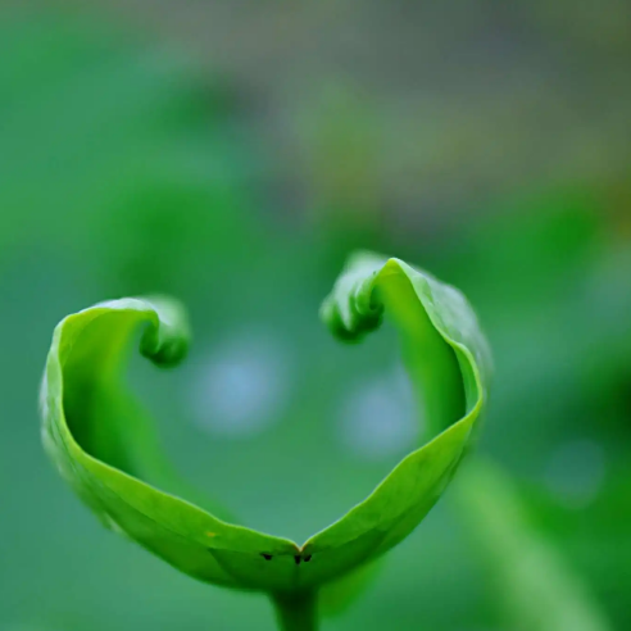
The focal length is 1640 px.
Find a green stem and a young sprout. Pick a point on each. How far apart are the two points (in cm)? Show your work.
Green stem: at (299, 626), depth: about 30.7 cm
Young sprout: at (214, 541), depth: about 28.0 cm
Offset in the image plane: about 2.6 cm
Depth offset = 30.7 - 28.0 = 2.7 cm
Total distance = sqrt(offset in the image plane^2 + depth offset^2) = sqrt(2.6^2 + 2.7^2) = 3.7 cm
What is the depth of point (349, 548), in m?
0.284
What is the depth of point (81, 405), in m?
0.310
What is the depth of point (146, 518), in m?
0.282
